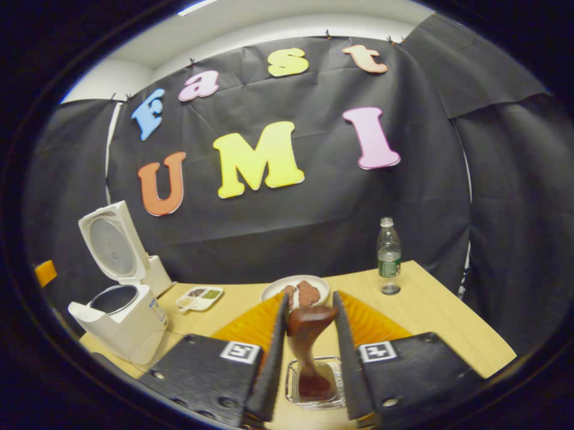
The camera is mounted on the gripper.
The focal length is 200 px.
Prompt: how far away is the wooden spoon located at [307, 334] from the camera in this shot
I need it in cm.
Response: 10.3

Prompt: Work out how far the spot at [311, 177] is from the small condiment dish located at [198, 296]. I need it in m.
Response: 0.631

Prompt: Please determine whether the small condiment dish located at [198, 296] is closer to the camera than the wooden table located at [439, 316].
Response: No

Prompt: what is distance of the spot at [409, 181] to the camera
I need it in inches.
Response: 23.9

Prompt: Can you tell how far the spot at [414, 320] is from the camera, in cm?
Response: 27.7

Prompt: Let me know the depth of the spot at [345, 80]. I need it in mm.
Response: 602

